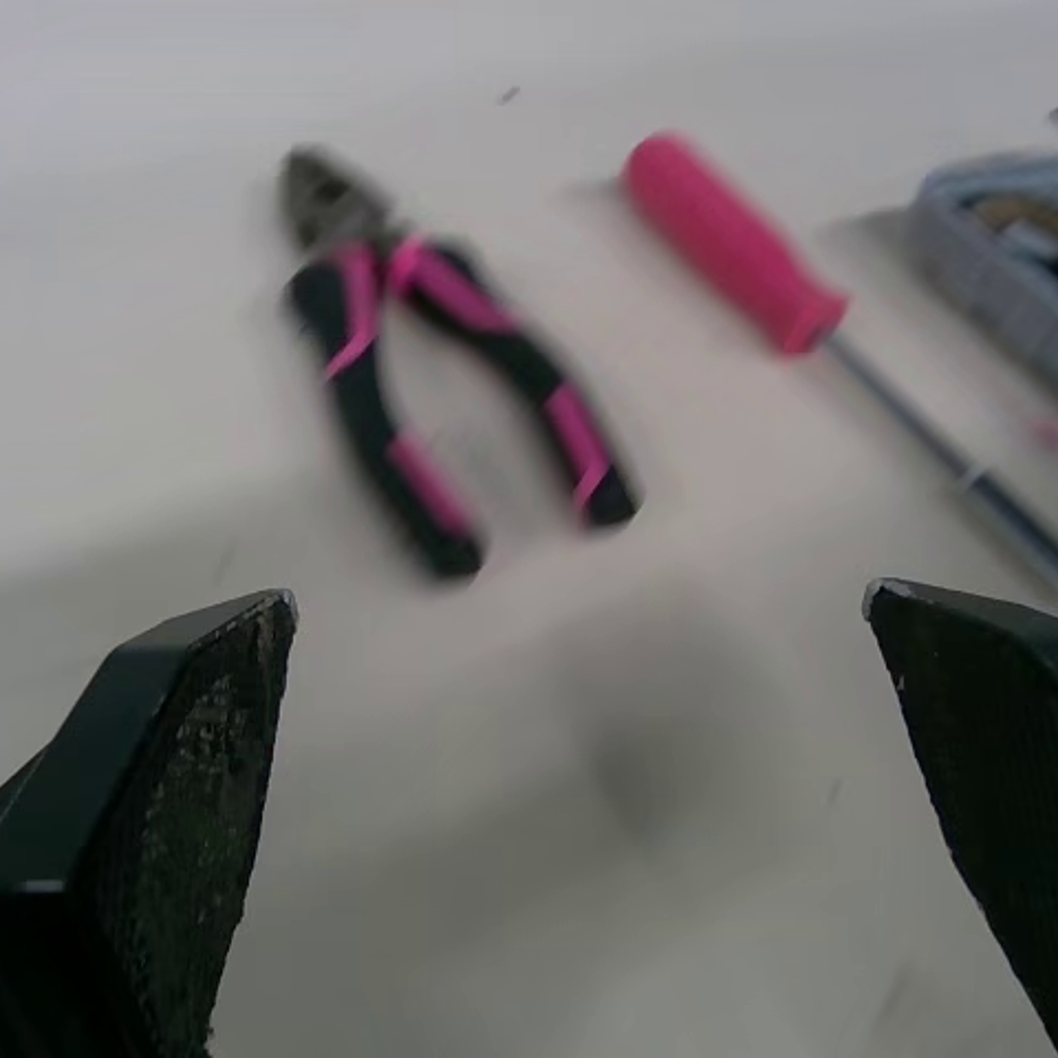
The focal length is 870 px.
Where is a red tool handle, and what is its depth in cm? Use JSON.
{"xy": [675, 188], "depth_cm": 24.4}
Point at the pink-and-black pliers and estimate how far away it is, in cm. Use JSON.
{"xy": [366, 254], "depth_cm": 20.6}
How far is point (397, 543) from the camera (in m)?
0.168
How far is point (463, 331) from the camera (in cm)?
19.9
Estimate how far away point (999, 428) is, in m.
0.212
